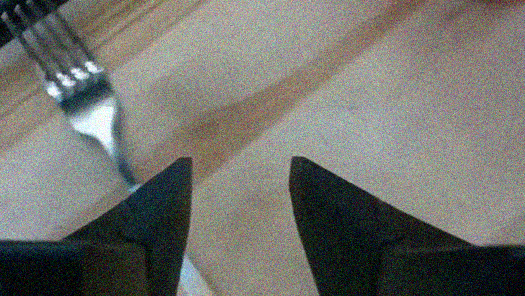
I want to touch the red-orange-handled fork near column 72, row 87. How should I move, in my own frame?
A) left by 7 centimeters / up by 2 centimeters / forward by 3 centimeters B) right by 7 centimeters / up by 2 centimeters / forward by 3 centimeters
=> A)
